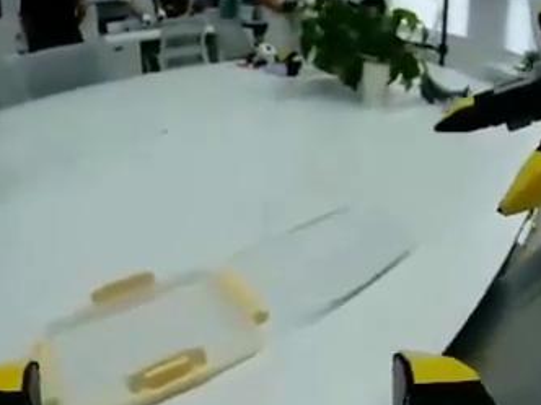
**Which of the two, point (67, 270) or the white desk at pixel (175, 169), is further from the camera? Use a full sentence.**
Measured from the camera, the farther of point (67, 270) and the white desk at pixel (175, 169) is the white desk at pixel (175, 169).

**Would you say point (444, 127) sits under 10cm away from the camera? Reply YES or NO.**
NO

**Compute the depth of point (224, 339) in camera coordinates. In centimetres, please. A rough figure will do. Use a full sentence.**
The range from the camera to point (224, 339) is 27cm.

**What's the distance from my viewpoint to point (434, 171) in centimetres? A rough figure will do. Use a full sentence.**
The camera is separated from point (434, 171) by 57cm.

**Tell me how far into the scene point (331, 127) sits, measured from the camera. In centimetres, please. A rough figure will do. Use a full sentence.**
Relative to the camera, point (331, 127) sits at a depth of 71cm.

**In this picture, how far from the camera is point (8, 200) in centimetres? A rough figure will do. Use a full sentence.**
Point (8, 200) is at a depth of 42cm.

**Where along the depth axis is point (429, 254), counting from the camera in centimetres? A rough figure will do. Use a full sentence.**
The z-distance from the camera to point (429, 254) is 38cm.

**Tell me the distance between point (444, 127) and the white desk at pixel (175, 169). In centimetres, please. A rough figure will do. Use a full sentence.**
The straight-line distance between point (444, 127) and the white desk at pixel (175, 169) is 39cm.

